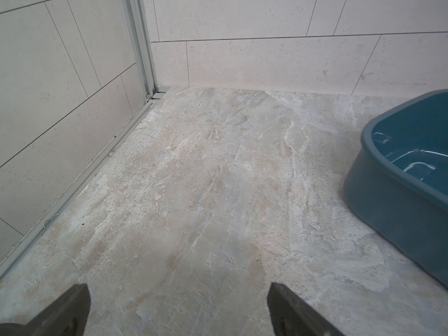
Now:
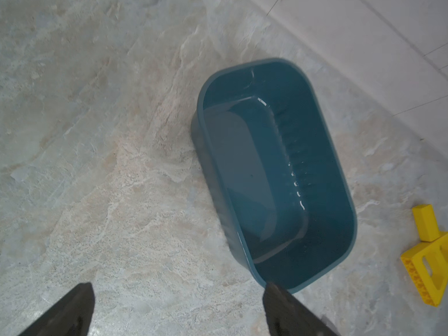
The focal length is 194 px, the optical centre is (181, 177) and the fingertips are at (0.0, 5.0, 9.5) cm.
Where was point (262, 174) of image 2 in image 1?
out of view
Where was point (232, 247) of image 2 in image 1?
out of view
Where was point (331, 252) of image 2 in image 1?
out of view
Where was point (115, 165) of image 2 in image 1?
[265, 277]
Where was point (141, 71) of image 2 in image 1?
[254, 167]
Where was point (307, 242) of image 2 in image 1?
out of view
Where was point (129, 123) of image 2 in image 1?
[262, 218]
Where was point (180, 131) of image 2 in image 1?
[332, 213]
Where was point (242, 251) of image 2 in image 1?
out of view
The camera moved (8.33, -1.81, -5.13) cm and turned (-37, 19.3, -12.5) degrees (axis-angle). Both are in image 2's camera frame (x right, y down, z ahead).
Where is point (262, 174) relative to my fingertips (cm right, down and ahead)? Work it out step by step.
Match in image 1: out of view, so can't triangulate
Estimated depth ≈ 29.1 cm
Right of the camera = (x - centre x) · depth / focal length = (262 - 181) · 29.1 / 194 = 12.2 cm
Down from the camera = (y - centre y) · depth / focal length = (174 - 177) · 29.1 / 194 = -0.5 cm
Offset = (right, down, depth) - fingertips = (12.2, -0.5, 29.1) - (0.0, 5.0, 9.5) = (12.2, -5.5, 19.6) cm
Between the fingers? no
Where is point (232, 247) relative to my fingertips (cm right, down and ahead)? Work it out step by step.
Match in image 1: out of view, so can't triangulate
Estimated depth ≈ 24.3 cm
Right of the camera ≈ 6.5 cm
Down from the camera ≈ 8.2 cm
Offset = (right, down, depth) - fingertips = (6.5, 8.2, 24.3) - (0.0, 5.0, 9.5) = (6.5, 3.2, 14.8) cm
Between the fingers? no
